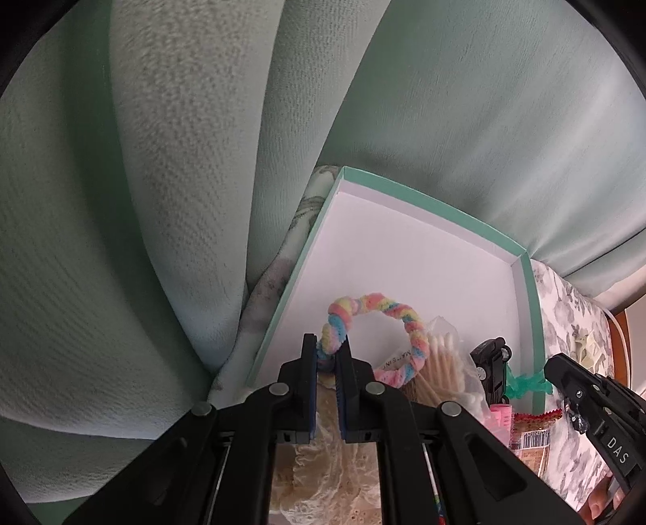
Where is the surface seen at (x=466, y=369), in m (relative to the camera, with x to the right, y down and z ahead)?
(0.084, 0.053, 0.120)

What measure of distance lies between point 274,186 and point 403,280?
12.9 cm

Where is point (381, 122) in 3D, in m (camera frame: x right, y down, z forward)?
(0.054, -0.140, 0.188)

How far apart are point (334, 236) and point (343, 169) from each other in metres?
0.07

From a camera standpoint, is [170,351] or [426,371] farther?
[426,371]

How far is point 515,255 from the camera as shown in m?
0.22

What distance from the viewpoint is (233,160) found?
54 millimetres

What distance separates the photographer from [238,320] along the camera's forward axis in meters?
0.13

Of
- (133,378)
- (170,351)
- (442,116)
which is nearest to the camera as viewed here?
(133,378)

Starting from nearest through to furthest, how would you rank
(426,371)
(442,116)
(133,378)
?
(133,378)
(426,371)
(442,116)

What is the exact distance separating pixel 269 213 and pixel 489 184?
0.22 metres

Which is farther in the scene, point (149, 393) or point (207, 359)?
point (207, 359)

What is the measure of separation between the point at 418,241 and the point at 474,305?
8.1cm

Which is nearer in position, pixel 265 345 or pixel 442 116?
pixel 265 345

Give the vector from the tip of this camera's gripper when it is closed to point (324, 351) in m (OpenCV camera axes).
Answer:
(0.002, -0.002, -0.022)

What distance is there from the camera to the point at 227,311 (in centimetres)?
10.9

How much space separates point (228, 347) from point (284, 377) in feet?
0.20

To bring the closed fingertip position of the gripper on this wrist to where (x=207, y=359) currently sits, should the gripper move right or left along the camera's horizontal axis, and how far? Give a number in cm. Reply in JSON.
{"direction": "left", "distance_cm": 6.7}

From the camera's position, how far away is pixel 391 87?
154 millimetres

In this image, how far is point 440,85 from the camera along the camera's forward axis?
136mm

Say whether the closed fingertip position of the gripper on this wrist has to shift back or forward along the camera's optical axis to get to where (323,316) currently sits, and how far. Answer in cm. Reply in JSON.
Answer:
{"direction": "forward", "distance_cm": 4.2}

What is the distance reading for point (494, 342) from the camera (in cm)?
13.5

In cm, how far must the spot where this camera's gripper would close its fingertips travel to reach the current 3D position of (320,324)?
3.8

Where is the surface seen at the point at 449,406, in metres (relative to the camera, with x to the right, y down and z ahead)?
(0.042, 0.042, 0.066)

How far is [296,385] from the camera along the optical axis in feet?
0.28

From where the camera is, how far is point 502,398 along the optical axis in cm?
13.0

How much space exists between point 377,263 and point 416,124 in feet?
0.43
